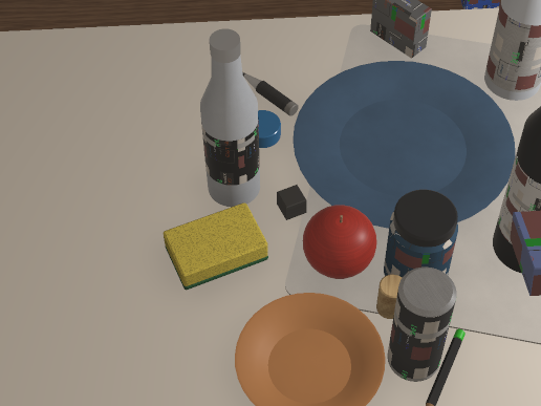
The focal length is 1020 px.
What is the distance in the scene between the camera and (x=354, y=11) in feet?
8.645

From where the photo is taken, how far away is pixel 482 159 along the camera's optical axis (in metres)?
1.167

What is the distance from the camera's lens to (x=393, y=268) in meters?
1.042

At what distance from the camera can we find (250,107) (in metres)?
1.037

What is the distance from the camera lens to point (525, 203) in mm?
1001

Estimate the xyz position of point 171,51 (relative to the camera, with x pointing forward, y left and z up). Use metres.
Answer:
(1.295, 0.126, 0.193)

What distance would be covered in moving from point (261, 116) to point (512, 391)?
1.406 ft

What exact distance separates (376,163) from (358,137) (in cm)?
4.3

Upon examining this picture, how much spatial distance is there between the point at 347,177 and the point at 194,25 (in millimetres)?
322

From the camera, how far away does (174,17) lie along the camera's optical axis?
2.627 metres

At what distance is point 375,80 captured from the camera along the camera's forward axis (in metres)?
1.242

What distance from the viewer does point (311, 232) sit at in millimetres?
1048

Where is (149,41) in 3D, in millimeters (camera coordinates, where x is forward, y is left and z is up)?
(1307, 156, 208)

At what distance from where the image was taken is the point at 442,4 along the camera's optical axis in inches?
104.19

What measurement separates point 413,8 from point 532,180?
35.1 centimetres

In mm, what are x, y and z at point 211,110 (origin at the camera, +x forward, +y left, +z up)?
(1033, 60, 94)
